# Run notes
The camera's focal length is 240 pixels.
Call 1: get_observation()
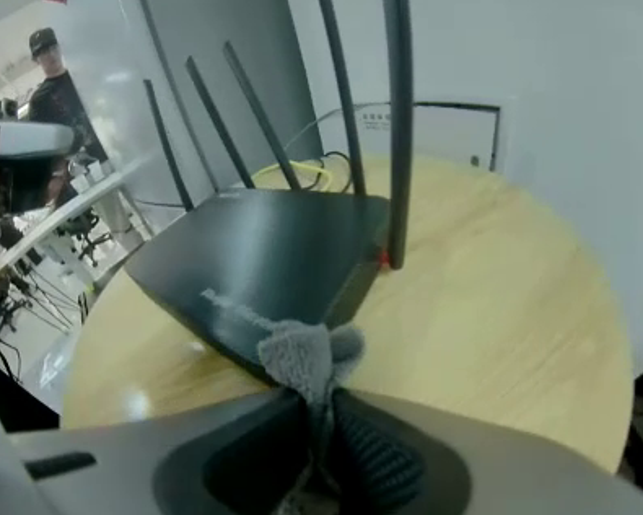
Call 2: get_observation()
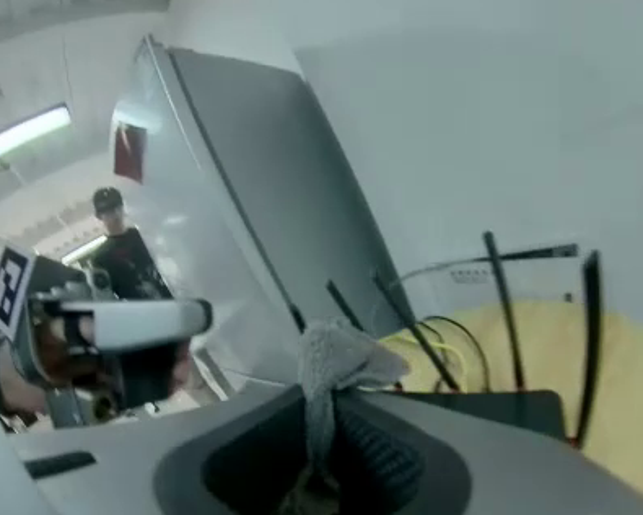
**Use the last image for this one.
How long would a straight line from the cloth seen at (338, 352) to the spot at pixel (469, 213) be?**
47.5 centimeters

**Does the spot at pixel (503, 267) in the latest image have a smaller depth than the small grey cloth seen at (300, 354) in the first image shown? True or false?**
false

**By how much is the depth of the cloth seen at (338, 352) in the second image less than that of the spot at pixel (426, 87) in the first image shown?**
25.3 centimeters

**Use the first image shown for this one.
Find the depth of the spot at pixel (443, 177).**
32.5 centimeters

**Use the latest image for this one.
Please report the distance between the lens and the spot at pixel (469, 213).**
44.9 centimeters

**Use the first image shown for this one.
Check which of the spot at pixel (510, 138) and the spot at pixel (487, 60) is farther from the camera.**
the spot at pixel (510, 138)

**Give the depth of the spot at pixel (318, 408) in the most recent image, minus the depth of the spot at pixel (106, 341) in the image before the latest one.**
-11.5 centimeters

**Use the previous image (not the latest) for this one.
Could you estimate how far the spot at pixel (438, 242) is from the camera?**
22.3 centimeters

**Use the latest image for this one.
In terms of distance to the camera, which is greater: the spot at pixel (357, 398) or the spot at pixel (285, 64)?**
the spot at pixel (285, 64)

